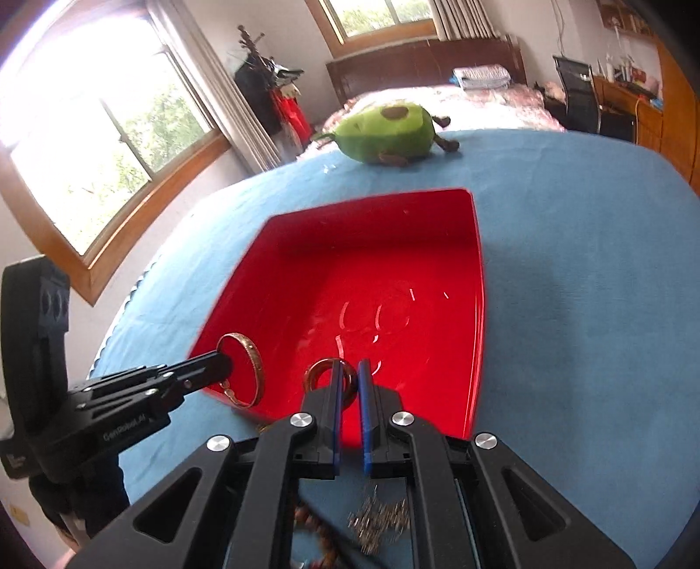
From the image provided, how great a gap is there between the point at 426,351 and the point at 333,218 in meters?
0.18

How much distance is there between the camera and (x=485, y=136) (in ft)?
1.31

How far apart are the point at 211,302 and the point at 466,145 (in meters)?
0.51

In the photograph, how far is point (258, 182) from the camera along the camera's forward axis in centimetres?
65.3

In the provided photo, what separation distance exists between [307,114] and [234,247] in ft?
8.41

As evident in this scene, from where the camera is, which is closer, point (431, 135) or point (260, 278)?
point (260, 278)

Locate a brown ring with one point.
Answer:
(316,372)

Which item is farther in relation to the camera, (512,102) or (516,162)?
(512,102)

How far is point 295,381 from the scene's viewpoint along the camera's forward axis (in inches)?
9.67

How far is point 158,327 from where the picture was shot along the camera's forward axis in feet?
1.35

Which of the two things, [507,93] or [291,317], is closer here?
[291,317]

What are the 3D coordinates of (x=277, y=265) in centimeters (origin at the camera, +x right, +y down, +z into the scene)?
(-9.6, -4.4, 34.7)

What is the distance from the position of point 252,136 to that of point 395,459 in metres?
2.14

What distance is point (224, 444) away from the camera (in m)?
0.06

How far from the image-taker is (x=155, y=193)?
119.4cm

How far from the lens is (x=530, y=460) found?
0.435 feet

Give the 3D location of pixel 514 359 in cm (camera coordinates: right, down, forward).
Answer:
(13.2, 4.9, 18.2)

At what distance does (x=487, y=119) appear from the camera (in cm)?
112.8
